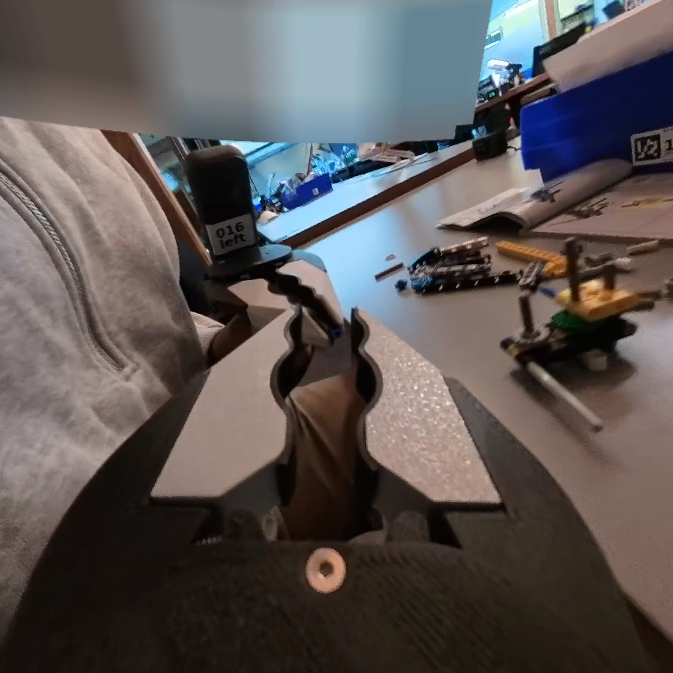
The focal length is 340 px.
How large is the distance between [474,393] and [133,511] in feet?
0.568

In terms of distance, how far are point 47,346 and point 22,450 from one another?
51 mm

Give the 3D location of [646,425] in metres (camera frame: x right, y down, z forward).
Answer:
(0.124, 0.035, 0.138)

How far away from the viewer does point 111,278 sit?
0.215m

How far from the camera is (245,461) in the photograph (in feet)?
0.228

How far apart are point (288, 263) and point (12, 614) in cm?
22.6

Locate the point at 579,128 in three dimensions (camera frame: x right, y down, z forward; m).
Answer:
(0.264, -0.227, 0.374)

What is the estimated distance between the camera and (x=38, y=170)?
0.185 m

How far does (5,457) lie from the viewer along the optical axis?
4.88 inches

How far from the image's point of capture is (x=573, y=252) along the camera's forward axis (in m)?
0.160

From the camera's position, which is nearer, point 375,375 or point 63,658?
point 63,658

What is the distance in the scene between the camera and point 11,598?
11.4cm

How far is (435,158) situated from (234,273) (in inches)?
41.45

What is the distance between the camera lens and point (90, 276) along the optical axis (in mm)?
200

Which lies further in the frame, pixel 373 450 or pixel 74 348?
pixel 74 348

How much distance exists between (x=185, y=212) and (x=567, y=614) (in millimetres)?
2349

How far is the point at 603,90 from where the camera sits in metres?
0.334

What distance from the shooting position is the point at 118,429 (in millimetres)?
183

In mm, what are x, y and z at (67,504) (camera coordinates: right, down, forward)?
(-113, 70, 138)

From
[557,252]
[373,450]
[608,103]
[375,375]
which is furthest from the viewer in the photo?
[608,103]

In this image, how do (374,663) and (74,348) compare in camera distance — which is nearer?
(374,663)

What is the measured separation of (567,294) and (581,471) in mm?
91

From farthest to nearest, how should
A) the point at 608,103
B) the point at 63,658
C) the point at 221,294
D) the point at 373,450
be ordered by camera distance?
1. the point at 608,103
2. the point at 221,294
3. the point at 373,450
4. the point at 63,658
